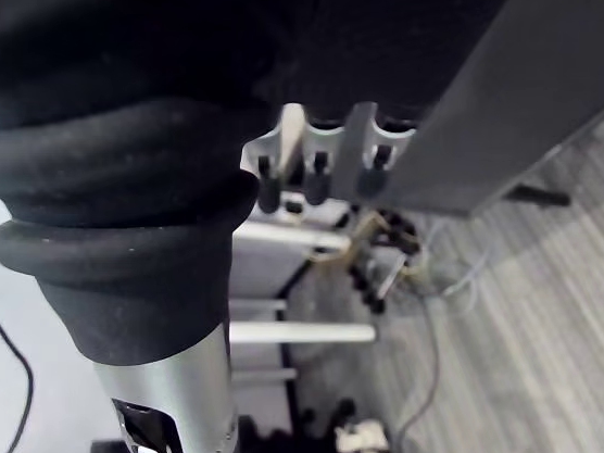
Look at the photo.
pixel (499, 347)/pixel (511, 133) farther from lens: pixel (499, 347)
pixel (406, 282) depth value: 41.0 inches
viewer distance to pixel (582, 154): 25.6 inches
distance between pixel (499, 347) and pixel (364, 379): 21.9 inches
